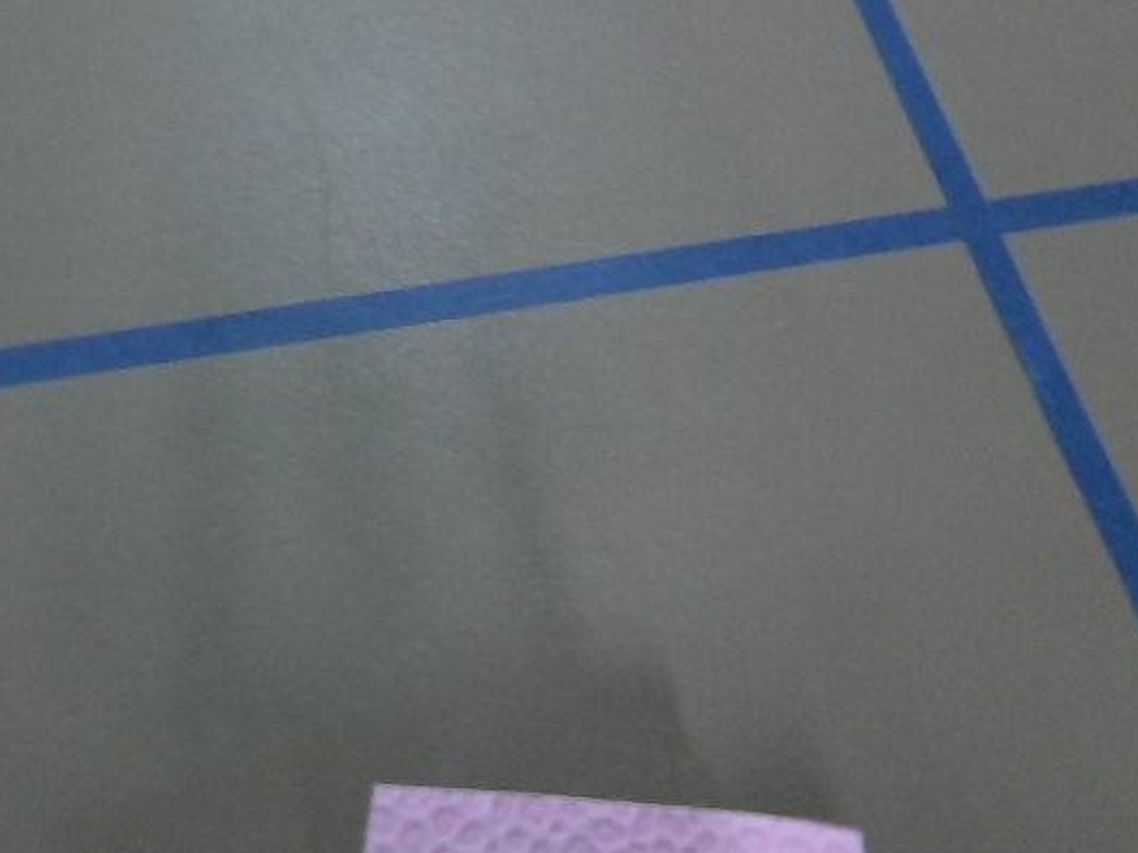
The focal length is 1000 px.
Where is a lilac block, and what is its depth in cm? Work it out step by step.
Position in the image: (439, 841)
Endpoints: (368, 841), (860, 841)
Apparent size = 860 - 368 = 492 px
Real size ~ 7.5 cm
Depth = focal length * real size / apparent size = 1000 * 7.5 / 492 = 15.2 cm
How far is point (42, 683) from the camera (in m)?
0.20
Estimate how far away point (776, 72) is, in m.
0.27
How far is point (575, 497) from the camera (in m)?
0.22
